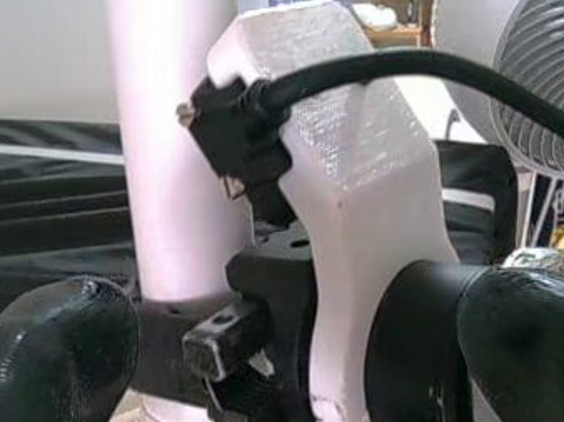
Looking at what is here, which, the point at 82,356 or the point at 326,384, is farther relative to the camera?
the point at 326,384

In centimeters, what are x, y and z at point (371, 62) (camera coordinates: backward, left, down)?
(-15.5, -1.9, -3.2)

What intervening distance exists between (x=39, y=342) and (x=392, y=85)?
0.118m

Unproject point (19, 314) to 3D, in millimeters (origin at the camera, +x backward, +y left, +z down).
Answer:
(-80, 32, 12)

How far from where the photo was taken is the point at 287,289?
164 millimetres

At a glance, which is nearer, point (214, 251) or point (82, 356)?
point (82, 356)

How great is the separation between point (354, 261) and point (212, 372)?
0.044 meters

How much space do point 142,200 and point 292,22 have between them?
63 mm

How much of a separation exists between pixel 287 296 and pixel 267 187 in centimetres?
2.7

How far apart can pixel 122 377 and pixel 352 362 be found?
73 millimetres

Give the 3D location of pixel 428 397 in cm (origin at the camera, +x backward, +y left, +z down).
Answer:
(-14.7, -3.2, 4.1)

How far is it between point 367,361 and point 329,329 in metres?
0.012

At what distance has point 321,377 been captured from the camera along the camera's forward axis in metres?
0.159

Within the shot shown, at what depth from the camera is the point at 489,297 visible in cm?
9.5

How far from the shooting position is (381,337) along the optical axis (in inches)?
6.14

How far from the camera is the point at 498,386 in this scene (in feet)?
0.303

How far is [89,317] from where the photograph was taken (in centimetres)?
8.6

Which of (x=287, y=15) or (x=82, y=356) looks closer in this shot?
(x=82, y=356)

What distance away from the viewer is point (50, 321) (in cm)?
7.9

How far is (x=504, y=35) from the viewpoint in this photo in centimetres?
53.3

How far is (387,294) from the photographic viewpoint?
16.0 centimetres
